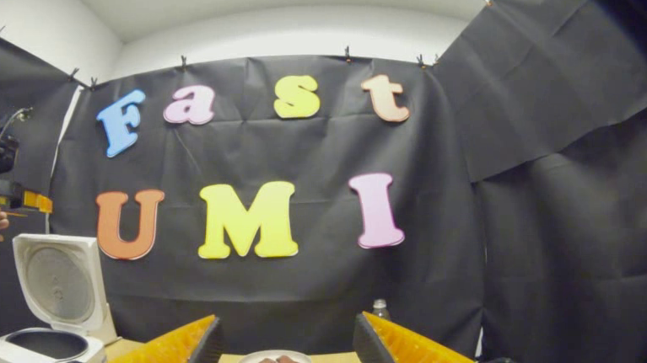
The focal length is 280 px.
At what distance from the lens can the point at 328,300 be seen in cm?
81.9

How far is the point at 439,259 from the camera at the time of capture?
915 mm

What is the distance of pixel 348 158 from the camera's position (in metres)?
1.02

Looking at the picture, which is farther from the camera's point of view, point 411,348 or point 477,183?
point 477,183

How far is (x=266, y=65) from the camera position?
1.13 meters

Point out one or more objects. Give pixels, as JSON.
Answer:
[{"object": "cooker", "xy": [27, 351]}, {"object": "bottle", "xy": [380, 309]}]

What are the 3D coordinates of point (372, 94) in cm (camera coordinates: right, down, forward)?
(22.4, -43.7, 113.1)

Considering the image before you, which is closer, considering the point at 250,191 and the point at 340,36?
the point at 250,191

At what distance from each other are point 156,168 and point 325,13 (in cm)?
183.2

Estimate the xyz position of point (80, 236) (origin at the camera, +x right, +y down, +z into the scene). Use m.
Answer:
(-0.954, 0.213, 0.724)

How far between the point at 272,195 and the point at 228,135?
333 millimetres

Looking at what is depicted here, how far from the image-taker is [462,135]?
105.0cm

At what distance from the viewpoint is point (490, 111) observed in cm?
86.7

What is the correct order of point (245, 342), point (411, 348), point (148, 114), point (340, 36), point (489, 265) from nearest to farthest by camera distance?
point (411, 348)
point (245, 342)
point (489, 265)
point (148, 114)
point (340, 36)

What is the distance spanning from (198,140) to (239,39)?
1173 millimetres

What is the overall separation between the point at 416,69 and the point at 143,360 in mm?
1486

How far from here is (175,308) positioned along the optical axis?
728 millimetres

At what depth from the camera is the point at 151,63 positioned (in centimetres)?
155.5
